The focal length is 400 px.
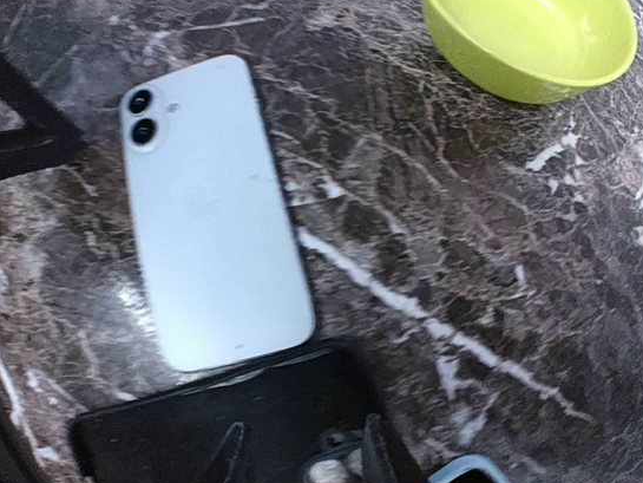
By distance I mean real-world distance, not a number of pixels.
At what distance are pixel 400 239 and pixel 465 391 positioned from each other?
0.074 metres

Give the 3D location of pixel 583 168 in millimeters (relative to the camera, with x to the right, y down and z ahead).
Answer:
(135, -37, 177)

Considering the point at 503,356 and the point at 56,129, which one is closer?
the point at 56,129

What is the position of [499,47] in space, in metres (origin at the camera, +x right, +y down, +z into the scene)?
(0.092, -0.099, 0.178)

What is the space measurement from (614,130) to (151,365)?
0.885ft

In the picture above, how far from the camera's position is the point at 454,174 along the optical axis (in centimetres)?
17.9

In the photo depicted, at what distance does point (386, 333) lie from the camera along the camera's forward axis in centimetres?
16.9

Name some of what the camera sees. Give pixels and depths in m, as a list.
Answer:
- green bowl (526, 15): 0.177 m
- case (166, 441): 0.162 m
- phone (208, 210): 0.173 m

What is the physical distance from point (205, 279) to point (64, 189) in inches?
3.98

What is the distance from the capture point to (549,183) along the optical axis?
17.6cm

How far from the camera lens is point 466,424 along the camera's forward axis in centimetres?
16.0

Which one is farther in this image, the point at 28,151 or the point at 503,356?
the point at 503,356

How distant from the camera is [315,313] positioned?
171mm

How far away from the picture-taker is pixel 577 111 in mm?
182

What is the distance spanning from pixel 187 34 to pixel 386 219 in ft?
0.493

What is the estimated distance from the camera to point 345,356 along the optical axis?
16.6 cm

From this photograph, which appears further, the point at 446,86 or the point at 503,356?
the point at 446,86

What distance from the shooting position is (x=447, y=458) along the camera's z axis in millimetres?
158
